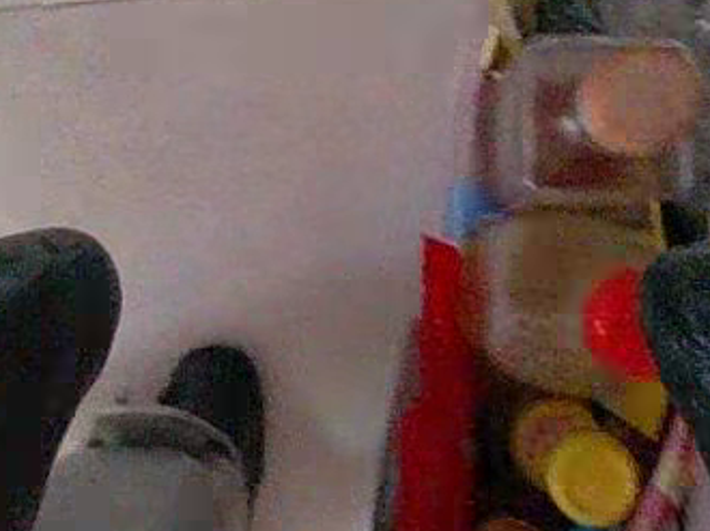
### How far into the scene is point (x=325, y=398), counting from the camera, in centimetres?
63 cm

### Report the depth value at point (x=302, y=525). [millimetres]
641 mm

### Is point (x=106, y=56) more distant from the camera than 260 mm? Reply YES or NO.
YES

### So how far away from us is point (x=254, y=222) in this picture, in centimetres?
62 cm

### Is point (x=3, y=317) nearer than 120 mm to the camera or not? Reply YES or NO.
YES

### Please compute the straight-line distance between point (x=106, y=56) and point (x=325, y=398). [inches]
11 in

